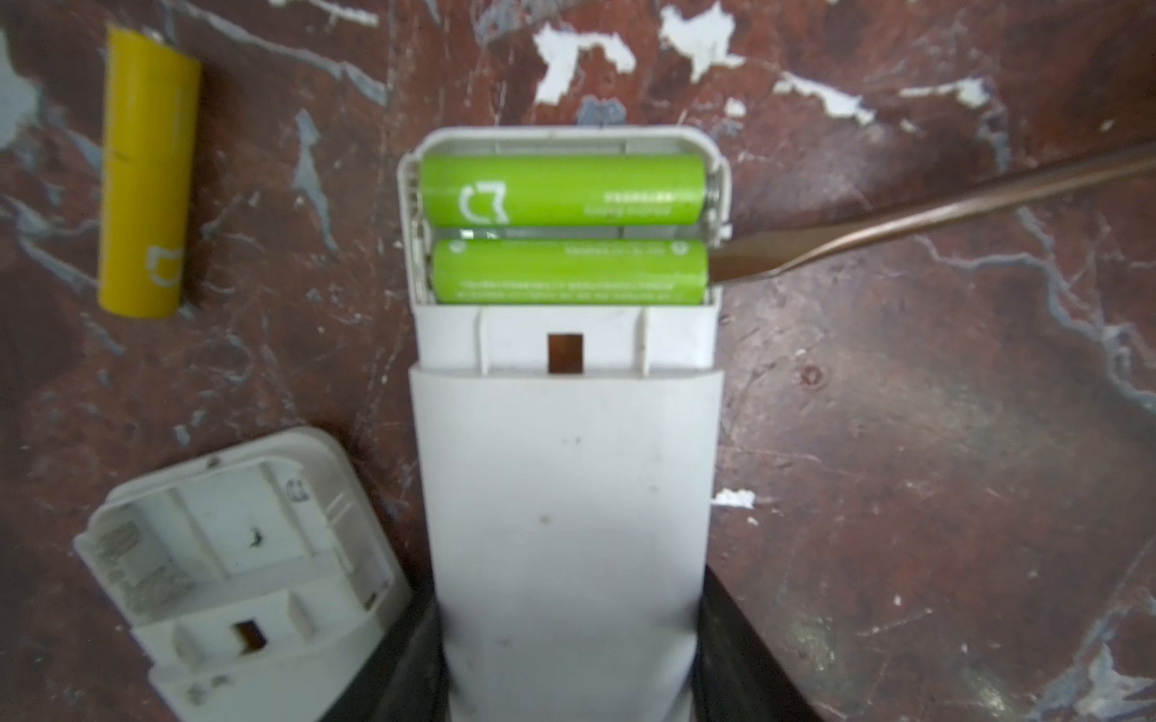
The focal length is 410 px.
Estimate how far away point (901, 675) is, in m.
0.10
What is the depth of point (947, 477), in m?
0.09
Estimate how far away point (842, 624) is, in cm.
9.9
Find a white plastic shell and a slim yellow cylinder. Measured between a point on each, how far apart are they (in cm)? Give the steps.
White plastic shell: pixel (568, 467), depth: about 6.9 cm
Slim yellow cylinder: pixel (154, 76), depth: about 6.3 cm
Offset in the image plane: about 8.7 cm
Depth offset = 6.9 - 6.3 = 0.6 cm
Distance = sqrt(offset in the image plane^2 + depth offset^2) = sqrt(8.7^2 + 0.6^2) = 8.7 cm
